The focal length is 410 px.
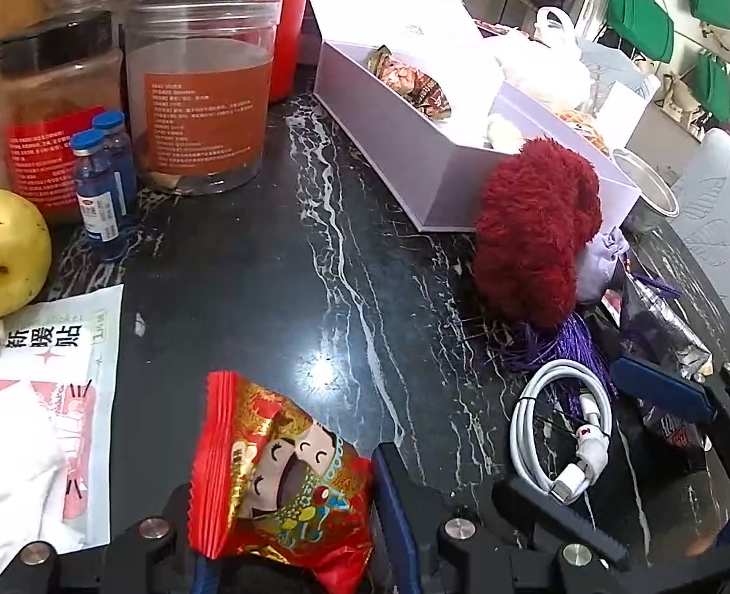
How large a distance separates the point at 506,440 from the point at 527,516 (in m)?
0.047

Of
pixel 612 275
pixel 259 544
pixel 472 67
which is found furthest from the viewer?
pixel 472 67

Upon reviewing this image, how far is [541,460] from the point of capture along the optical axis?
0.152m

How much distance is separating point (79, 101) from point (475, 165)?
0.202 meters

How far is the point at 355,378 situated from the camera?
156 millimetres

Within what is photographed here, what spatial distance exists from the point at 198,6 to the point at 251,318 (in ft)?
0.483

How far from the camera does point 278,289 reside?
17.7 centimetres

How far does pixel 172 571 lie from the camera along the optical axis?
59mm

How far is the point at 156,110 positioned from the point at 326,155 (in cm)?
13.0

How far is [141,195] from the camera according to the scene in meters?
0.201

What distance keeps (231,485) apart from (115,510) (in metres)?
0.058

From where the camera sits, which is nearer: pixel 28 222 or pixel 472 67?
pixel 28 222

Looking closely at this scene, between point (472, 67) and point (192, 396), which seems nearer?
point (192, 396)

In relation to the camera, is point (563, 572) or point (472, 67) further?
point (472, 67)

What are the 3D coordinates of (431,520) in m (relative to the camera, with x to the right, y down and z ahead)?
(0.016, 0.049, 0.080)

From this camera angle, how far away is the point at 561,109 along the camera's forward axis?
420mm

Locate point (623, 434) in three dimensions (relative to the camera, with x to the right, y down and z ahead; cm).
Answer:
(14.1, 6.6, 17.5)

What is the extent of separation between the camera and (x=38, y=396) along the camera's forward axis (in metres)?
0.107

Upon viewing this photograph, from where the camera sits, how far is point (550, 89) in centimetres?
40.3

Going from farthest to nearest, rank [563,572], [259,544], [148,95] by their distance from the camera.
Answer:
[148,95], [259,544], [563,572]

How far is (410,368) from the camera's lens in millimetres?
167

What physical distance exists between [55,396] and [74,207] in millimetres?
103

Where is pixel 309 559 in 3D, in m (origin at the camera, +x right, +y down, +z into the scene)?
(-0.013, 0.069, 0.091)
